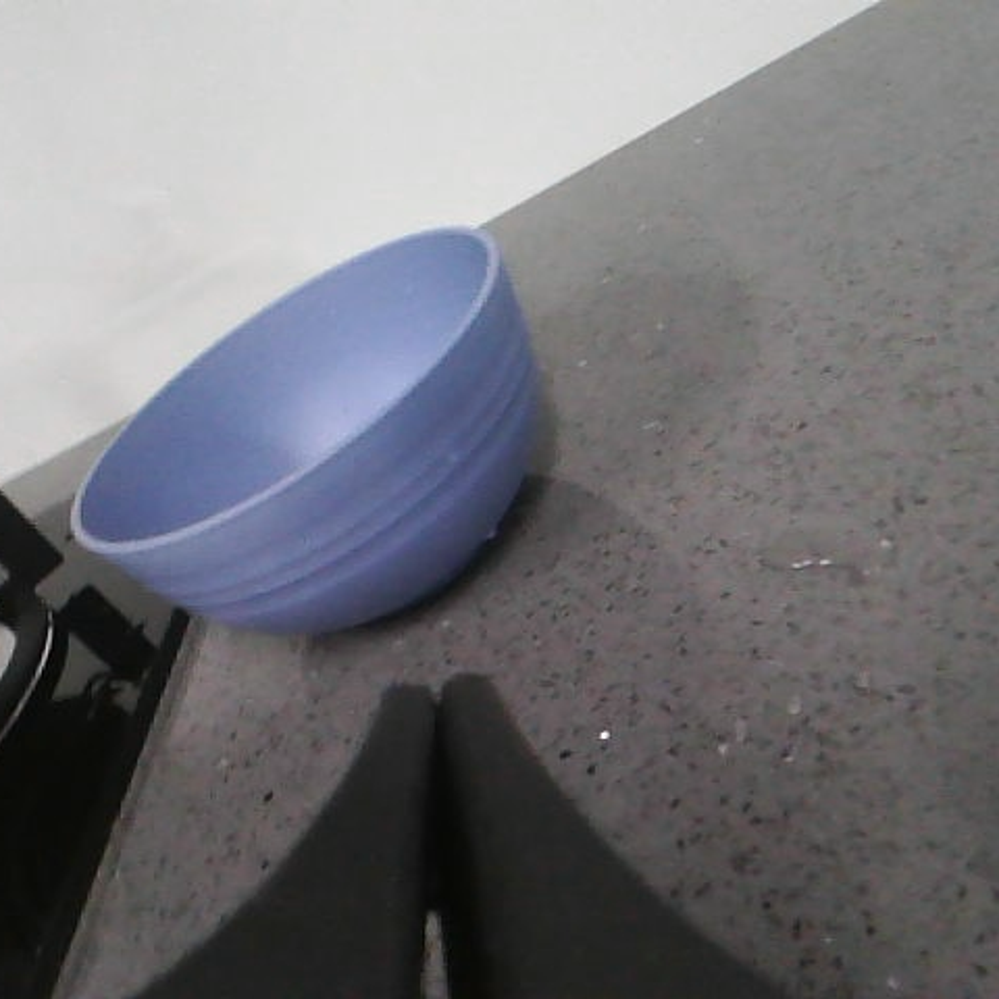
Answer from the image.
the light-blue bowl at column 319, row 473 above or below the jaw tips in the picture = above
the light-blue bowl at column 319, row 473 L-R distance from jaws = left by 3cm
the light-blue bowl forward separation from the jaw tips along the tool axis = 12cm
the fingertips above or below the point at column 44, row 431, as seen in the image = below
